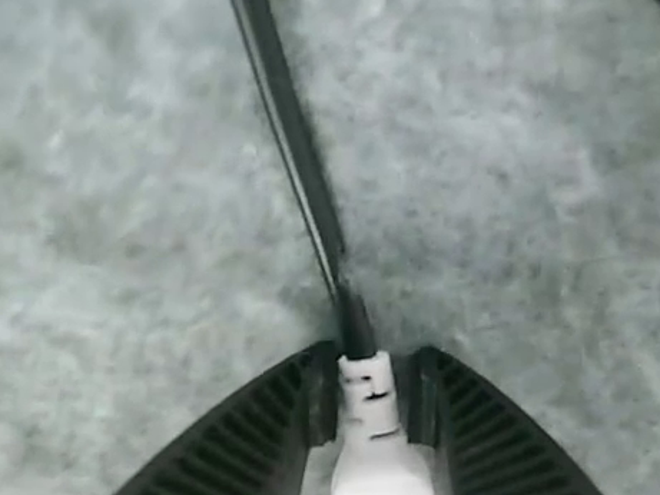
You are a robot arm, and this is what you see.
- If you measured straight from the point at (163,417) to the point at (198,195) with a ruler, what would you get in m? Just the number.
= 0.044
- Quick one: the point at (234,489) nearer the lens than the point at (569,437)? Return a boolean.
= true
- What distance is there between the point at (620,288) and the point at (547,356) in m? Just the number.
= 0.019
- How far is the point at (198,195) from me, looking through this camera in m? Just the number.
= 0.115
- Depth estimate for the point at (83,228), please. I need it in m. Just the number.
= 0.117
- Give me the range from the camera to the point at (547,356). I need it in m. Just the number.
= 0.125
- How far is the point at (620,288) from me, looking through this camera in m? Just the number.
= 0.121
